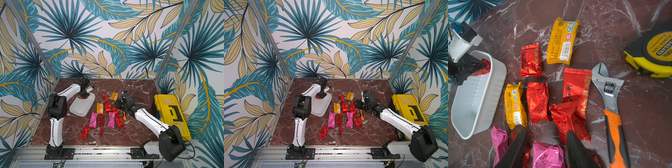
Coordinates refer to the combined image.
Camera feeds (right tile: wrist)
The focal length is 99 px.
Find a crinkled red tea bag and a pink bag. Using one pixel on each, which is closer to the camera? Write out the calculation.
Crinkled red tea bag: pixel (485, 68), depth: about 35.8 cm
Pink bag: pixel (547, 155), depth: about 17.6 cm
Comparison: 17.6 < 35.8
Closer: pink bag
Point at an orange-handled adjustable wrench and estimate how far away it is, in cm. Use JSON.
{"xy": [611, 99], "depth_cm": 17.8}
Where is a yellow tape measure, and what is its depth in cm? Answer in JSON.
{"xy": [658, 49], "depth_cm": 14.0}
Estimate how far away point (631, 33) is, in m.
0.187
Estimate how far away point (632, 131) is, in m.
0.165
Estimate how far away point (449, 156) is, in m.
0.429
